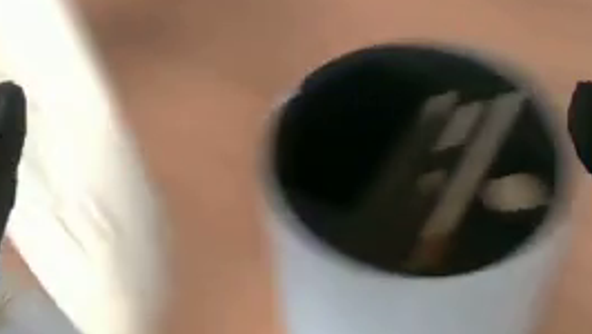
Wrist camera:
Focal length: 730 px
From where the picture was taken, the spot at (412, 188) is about 36.3 cm away.
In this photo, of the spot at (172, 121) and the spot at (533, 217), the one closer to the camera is the spot at (533, 217).
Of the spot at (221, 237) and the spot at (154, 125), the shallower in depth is the spot at (221, 237).
